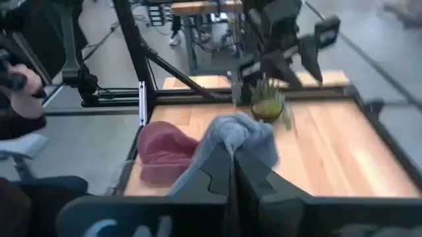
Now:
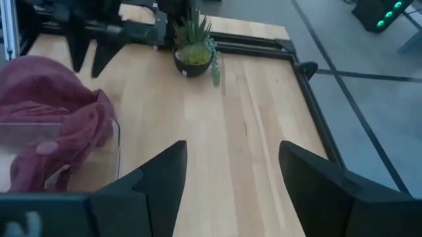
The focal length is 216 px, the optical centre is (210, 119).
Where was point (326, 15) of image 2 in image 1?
[388, 47]
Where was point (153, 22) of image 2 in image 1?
[230, 86]
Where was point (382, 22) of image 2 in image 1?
out of view
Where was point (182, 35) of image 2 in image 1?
[257, 94]
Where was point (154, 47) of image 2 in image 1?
[234, 104]
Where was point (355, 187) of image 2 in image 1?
on the gripper
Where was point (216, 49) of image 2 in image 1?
[284, 99]
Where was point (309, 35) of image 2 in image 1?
[373, 70]
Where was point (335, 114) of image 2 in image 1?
out of view
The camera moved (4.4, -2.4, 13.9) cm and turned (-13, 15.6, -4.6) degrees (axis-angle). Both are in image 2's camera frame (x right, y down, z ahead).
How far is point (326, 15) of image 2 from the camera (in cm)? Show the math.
In image 1: (388, 47)
Lens distortion: small
Corrected for the turn = (388, 47) rotated by (13, -15.6, 4.6) degrees = (323, 17)
Parallax in x = 323 − 326 = -3 px, too small to triangulate
Estimated depth ≈ 301.3 cm
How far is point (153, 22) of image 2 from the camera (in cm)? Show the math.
In image 1: (230, 86)
Lens distortion: small
Corrected for the turn = (230, 86) rotated by (13, -15.6, 4.6) degrees = (175, 32)
Parallax in x = 175 − 153 = 22 px
Pixels from centre = 175 − 210 = -35 px
Depth = (focal length × move right − pixels from centre × move ahead) / parallax = (216 × 4.4 − (-35) × 13.9) / 22 = (950.4 − (-486.5)) / 22 = 1436.9 / 22 = 65.3 cm
